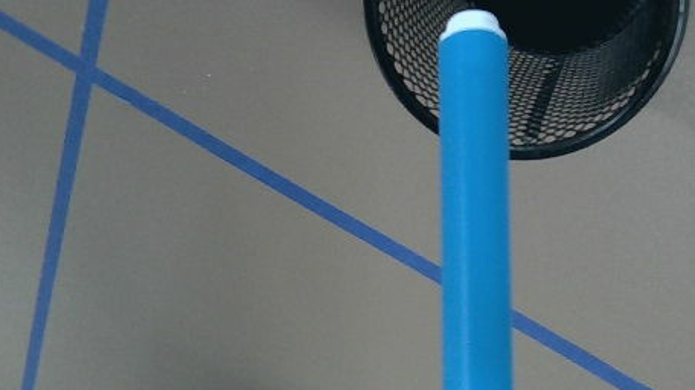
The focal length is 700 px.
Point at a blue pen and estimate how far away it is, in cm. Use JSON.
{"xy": [476, 265], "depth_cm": 14.2}
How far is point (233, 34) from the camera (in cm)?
34.2
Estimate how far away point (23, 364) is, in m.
0.522
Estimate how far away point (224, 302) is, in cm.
43.1
